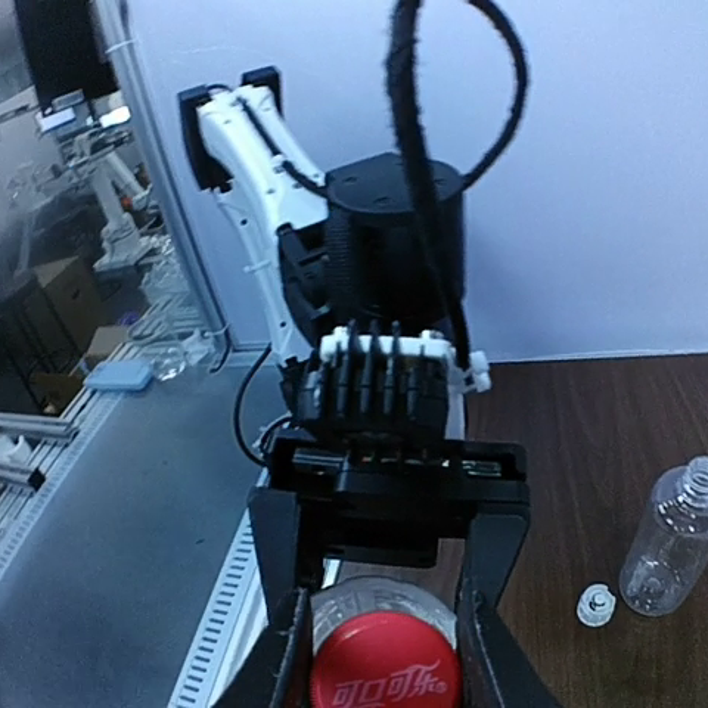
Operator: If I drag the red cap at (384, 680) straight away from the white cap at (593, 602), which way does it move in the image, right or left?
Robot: left
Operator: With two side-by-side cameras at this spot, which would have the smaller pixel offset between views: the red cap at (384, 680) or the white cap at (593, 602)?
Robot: the white cap
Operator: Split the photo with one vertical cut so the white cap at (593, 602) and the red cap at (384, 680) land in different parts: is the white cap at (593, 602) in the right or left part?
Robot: right
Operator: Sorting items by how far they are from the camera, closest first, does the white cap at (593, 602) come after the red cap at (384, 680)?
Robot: yes
